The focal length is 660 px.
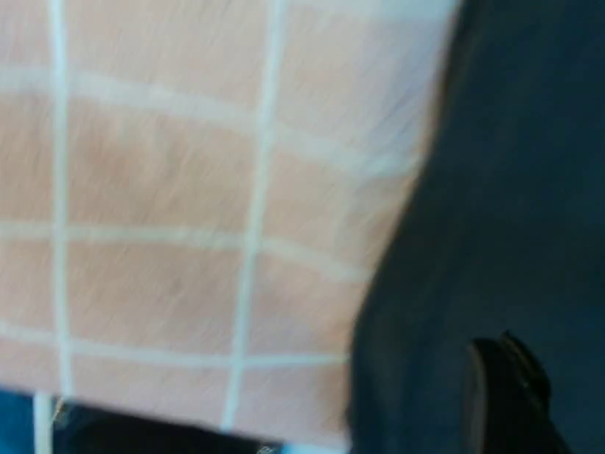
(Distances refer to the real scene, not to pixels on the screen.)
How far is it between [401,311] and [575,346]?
2.02 inches

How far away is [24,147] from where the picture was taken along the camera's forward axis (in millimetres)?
166

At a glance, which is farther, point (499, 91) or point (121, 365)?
point (121, 365)

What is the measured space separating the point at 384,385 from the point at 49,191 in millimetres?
112

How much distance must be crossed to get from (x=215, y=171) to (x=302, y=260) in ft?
0.116

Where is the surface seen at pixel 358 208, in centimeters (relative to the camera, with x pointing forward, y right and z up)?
(17.4, 1.5, 0.5)

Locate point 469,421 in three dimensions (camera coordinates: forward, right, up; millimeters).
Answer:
(110, 28, -32)

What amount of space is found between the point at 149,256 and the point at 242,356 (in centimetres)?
4.3

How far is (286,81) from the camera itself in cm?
15.5

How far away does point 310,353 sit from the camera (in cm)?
20.3

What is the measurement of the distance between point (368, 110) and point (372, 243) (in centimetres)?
3.9

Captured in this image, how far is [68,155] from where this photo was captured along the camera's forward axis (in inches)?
6.63

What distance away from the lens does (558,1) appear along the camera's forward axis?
0.138 meters

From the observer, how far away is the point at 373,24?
146mm

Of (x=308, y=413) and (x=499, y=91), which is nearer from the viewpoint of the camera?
(x=499, y=91)

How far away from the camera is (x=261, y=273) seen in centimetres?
18.8

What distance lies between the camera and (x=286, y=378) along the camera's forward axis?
20.7 centimetres

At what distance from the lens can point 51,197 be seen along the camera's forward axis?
6.90 inches

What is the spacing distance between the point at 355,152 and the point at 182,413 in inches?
4.18

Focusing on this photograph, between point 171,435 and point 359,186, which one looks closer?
point 359,186

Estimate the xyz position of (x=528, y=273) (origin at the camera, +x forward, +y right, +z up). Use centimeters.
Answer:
(17.8, 6.1, -1.3)
